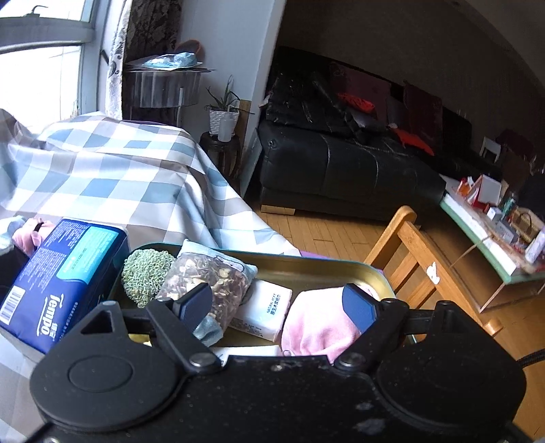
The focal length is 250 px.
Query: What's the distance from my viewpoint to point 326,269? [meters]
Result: Around 0.304 meters
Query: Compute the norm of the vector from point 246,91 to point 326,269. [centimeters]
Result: Around 107.6 centimeters
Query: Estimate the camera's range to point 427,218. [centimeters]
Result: Around 129.1 centimeters
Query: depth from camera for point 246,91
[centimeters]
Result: Around 109.7 centimeters
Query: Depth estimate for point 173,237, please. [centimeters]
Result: Around 32.6 centimeters
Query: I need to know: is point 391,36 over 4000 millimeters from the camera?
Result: No
